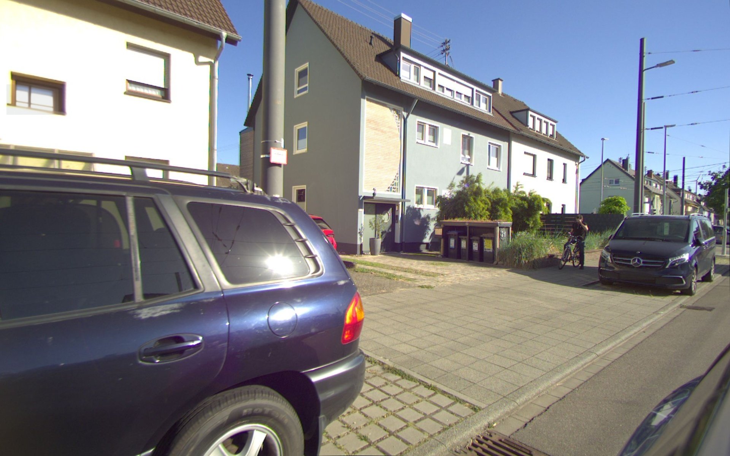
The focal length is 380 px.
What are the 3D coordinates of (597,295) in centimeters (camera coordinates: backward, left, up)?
(-804, -505, -146)

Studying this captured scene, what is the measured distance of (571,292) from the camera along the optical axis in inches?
321

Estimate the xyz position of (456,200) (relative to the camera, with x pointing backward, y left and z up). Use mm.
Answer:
(-15965, -4061, 948)

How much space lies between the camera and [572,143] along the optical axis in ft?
92.9

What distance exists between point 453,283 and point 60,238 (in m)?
8.07

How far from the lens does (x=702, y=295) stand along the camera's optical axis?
8444 millimetres

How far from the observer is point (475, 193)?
614 inches

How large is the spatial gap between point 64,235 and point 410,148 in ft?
52.5

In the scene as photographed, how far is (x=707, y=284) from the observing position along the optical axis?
9.88 metres

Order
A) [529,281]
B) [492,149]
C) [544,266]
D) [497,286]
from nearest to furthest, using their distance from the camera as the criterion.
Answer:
[497,286], [529,281], [544,266], [492,149]

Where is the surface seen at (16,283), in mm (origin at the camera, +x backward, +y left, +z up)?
(-2345, 2134, -356)

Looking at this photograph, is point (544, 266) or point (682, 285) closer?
point (682, 285)

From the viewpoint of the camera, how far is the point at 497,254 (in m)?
12.9

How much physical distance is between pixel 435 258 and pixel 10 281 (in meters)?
12.5

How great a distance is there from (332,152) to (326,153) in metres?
0.43

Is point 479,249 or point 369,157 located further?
point 369,157

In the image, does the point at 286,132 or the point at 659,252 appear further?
the point at 659,252

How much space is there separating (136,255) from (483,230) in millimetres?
14167

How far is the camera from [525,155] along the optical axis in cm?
2345

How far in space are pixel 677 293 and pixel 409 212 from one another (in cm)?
988

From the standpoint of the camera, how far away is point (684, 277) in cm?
854

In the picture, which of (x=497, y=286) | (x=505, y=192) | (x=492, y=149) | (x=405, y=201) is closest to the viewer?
(x=497, y=286)

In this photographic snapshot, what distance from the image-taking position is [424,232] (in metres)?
17.5
